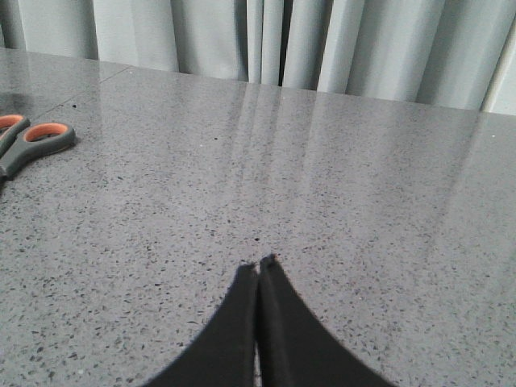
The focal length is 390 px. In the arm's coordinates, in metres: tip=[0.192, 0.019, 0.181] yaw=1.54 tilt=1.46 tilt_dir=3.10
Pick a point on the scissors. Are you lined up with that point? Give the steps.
Scissors: at (24, 143)
Spot straight below the gripper: below the image
Offset right in the image ≈ -0.188 m
Offset up in the image ≈ 0.217 m
Image right, in the arm's axes = (cos(yaw), sin(yaw)) = (cos(1.54), sin(1.54)) = (0.031, 1.000)
Image up, in the arm's axes = (-sin(yaw), cos(yaw)) = (-1.000, 0.031)
Move = offset right × image right + offset up × image up = -0.188 × (0.031, 1.000) + 0.217 × (-1.000, 0.031) = (-0.223, -0.181) m
Target = tip + move = (0.192, 0.019) + (-0.223, -0.181) = (-0.031, -0.162) m
Distance to move = √((-0.223)² + (-0.181)²) = 0.287 m
Lined up (within 0.02 m)? 0.287 ≥ 0.02, so no
